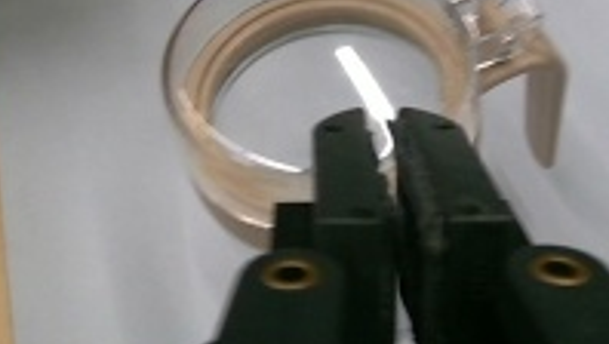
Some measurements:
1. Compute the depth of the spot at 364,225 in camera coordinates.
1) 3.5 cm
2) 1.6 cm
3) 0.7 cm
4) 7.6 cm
4) 7.6 cm
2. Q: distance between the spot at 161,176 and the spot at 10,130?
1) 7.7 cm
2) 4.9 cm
1) 7.7 cm
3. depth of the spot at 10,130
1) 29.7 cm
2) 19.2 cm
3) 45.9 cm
1) 29.7 cm
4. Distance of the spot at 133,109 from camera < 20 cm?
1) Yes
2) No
2) No
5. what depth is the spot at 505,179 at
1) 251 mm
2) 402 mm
1) 251 mm
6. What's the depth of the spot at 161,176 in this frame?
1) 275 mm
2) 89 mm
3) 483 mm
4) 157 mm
1) 275 mm
